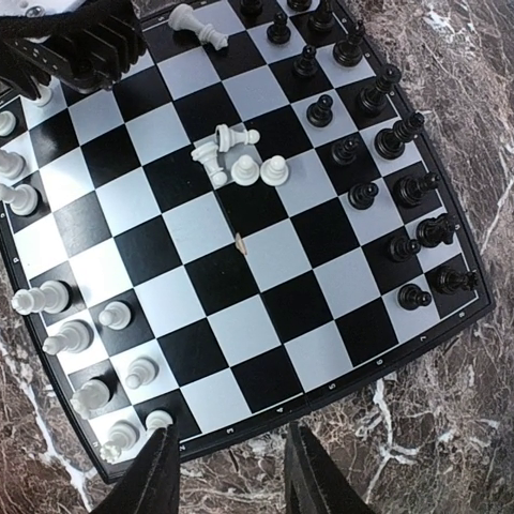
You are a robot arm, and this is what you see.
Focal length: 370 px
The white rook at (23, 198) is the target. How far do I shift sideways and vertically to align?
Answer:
127 mm to the left, 35 mm up
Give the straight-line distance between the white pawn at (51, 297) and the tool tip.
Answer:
145 mm
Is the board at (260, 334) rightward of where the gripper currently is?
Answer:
Yes
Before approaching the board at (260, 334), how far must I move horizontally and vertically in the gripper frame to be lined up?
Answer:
16 mm to the right, 38 mm down
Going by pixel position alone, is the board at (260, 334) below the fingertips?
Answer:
No
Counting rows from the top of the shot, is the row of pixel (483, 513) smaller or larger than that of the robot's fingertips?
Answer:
Larger
